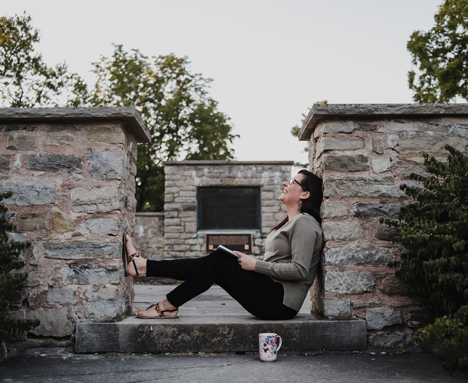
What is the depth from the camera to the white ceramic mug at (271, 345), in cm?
269.1
